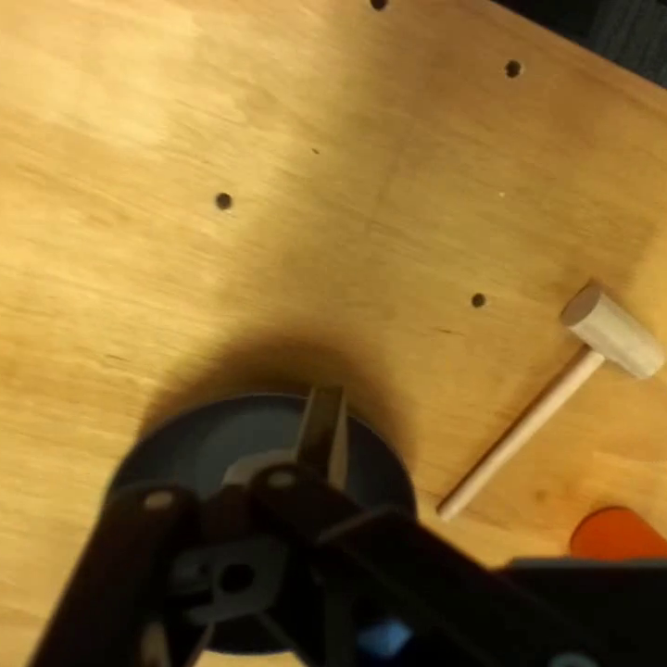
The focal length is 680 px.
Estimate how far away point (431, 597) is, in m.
0.081
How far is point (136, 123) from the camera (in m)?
0.356
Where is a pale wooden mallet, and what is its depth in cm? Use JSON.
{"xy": [600, 322], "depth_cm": 39.9}
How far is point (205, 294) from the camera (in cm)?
39.0
